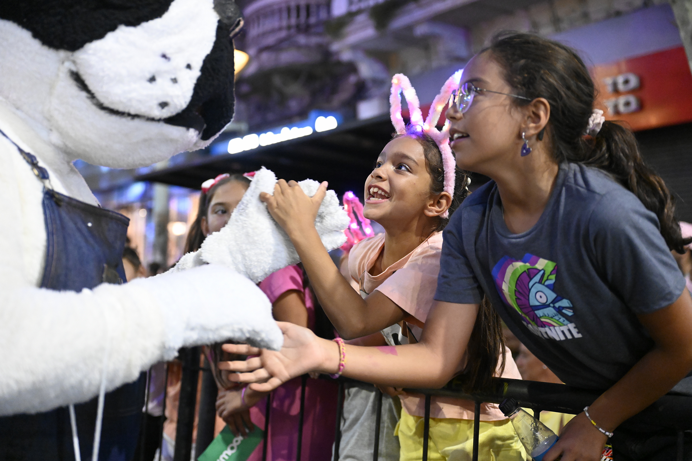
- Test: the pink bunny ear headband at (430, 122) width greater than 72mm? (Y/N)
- Y.
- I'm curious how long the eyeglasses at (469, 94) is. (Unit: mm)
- ~128mm.
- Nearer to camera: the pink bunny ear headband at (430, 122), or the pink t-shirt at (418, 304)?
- The pink t-shirt.
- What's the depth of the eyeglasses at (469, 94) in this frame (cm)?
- ~111.6cm.
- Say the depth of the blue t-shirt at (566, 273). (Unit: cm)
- ~100.7cm.
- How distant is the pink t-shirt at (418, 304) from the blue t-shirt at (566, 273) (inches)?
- ~11.8in.
